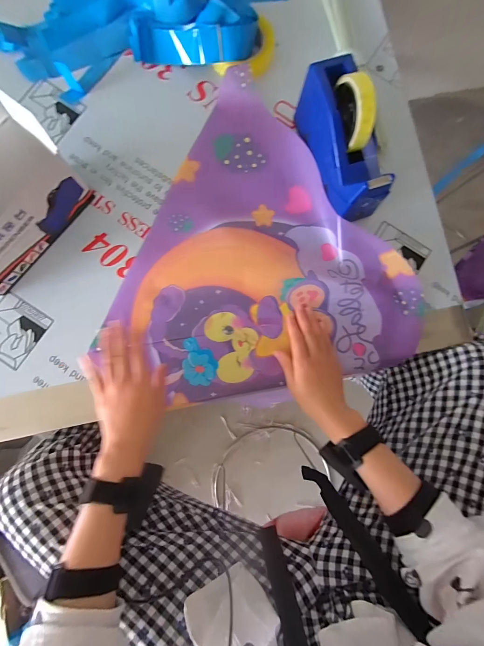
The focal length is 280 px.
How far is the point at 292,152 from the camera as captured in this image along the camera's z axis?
0.47 metres

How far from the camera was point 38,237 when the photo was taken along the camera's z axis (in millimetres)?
404

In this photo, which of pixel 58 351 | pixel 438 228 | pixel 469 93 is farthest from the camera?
pixel 469 93

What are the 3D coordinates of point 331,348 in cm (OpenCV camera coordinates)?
(13.5, 3.9, 42.4)

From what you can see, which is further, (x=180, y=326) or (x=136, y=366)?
(x=180, y=326)

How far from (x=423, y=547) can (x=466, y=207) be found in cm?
95.5

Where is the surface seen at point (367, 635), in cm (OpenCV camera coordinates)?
(12.7, 31.7, 28.5)

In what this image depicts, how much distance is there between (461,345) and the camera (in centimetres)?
44.4

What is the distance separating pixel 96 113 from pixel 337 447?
63.7 cm

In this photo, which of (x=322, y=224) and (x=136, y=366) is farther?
(x=322, y=224)

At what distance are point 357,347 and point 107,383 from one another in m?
0.37

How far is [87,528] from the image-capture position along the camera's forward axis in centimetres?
29.4

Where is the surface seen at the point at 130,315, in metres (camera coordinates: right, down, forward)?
(-0.170, -0.011, 0.427)

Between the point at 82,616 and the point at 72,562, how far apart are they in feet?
0.15

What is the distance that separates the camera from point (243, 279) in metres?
0.44

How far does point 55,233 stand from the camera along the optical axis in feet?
1.41

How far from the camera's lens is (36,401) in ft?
1.38

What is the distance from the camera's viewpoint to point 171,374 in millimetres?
420

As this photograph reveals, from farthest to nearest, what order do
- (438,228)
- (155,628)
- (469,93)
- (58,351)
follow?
(469,93), (438,228), (58,351), (155,628)

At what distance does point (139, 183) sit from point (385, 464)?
0.54m

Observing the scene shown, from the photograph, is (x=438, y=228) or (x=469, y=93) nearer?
(x=438, y=228)

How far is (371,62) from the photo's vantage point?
0.51 meters

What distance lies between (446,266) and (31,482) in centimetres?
67.6
